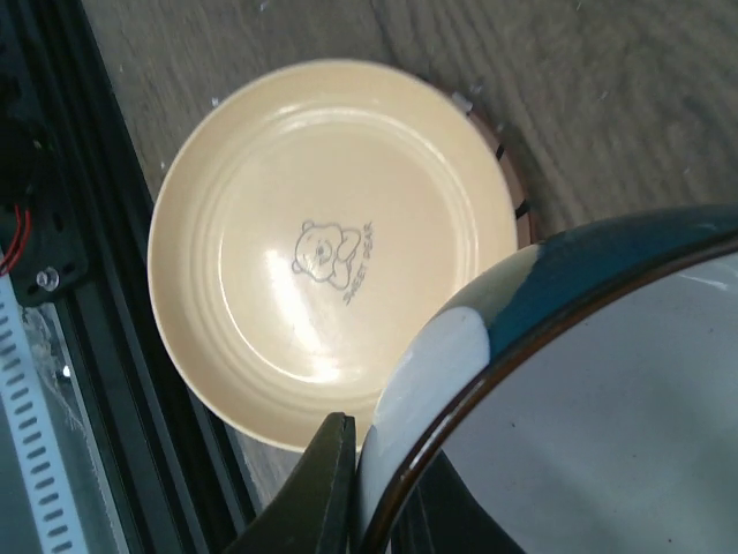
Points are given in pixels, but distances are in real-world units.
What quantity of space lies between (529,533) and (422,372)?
73 mm

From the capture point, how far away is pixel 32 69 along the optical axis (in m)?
0.323

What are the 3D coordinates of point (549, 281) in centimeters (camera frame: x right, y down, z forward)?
(2.8, 0.1, 6.9)

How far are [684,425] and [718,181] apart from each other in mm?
153

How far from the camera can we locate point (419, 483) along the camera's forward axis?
0.063 m

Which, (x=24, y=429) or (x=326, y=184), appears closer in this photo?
(x=326, y=184)

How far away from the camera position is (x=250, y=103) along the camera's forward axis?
0.801ft

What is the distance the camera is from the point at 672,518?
11.9cm

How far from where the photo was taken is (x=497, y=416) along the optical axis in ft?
0.369

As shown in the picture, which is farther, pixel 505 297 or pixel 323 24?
pixel 323 24

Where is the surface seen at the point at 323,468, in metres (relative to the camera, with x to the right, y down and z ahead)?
(-0.006, 0.029, 0.067)

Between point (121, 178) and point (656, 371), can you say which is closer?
point (656, 371)

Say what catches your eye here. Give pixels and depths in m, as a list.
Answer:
- orange-yellow plate (323, 254): 0.251 m
- black rail (130, 312): 0.299 m
- small white-and-blue bowl (600, 404): 0.115 m

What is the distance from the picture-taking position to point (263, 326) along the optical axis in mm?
257

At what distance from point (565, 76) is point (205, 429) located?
0.293 metres

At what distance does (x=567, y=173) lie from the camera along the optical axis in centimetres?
23.1

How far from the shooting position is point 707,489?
0.118 meters

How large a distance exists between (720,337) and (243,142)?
0.763 feet
